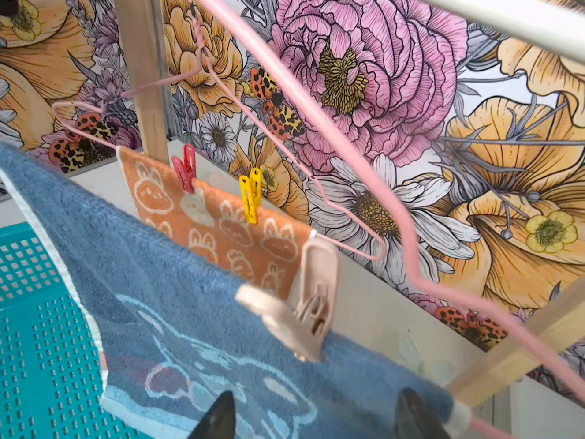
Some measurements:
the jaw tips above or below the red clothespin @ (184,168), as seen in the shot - below
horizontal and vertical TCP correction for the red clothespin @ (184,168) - 14.9 cm left / 0.1 cm up
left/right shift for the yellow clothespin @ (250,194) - 7.3 cm left
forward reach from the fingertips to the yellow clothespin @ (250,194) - 23.6 cm
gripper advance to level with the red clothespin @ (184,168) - 25.7 cm
